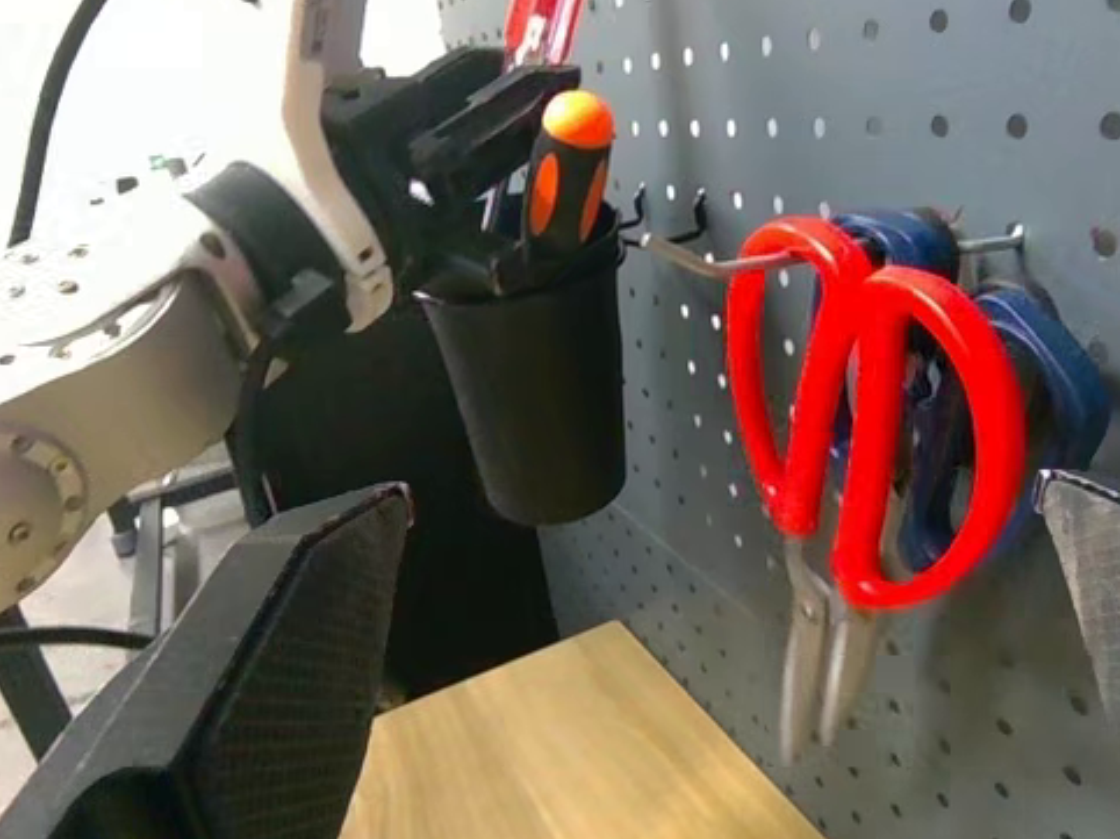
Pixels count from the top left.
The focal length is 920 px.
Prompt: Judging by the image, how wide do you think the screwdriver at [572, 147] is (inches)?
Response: 0.9 in, roughly.

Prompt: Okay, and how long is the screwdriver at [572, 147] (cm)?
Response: 5.0 cm end to end.

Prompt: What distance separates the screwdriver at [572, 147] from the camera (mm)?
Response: I'd say 261 mm.

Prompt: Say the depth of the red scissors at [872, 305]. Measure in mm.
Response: 202 mm.

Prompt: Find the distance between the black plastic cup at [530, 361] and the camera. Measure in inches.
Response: 12.3 in from the camera.

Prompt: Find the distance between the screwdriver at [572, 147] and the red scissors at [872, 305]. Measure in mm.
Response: I'd say 106 mm.

